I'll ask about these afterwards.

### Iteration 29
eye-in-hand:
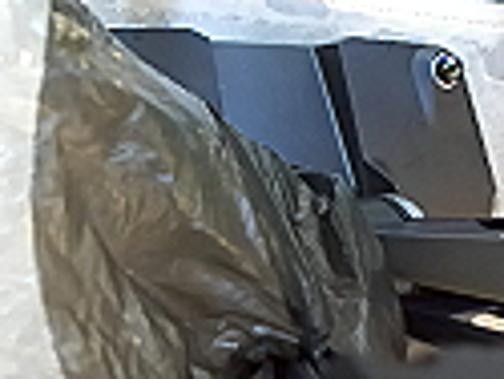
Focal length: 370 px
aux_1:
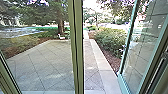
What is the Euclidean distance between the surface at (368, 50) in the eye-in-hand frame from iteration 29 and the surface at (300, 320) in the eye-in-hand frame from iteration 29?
51.6 centimetres

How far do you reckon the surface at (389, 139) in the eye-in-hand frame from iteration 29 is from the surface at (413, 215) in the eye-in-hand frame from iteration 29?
24.7 centimetres


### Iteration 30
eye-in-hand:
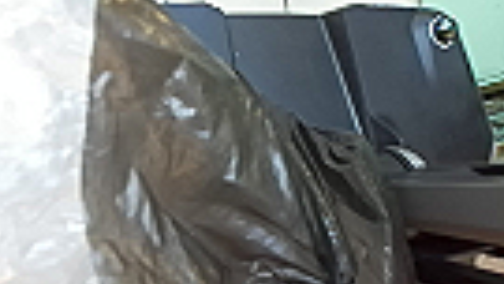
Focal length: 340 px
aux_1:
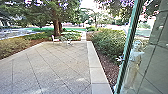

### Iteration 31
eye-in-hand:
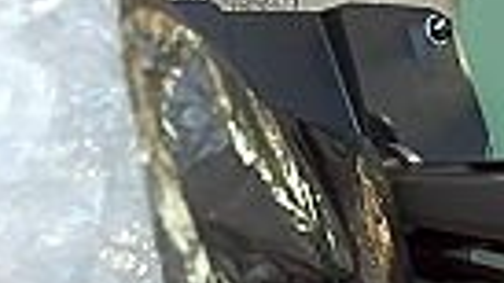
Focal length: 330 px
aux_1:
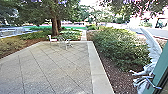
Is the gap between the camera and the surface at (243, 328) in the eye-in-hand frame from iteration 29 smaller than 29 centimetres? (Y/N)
Y

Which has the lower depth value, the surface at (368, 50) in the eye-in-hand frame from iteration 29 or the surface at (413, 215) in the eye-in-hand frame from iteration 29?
The surface at (413, 215) in the eye-in-hand frame from iteration 29

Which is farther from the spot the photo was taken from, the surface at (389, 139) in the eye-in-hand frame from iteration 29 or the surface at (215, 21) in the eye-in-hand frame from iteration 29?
The surface at (215, 21) in the eye-in-hand frame from iteration 29

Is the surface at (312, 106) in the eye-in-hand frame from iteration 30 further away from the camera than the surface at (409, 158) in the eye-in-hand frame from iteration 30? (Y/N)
Y

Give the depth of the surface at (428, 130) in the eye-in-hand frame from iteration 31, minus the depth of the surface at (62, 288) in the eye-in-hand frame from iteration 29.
38.4 centimetres

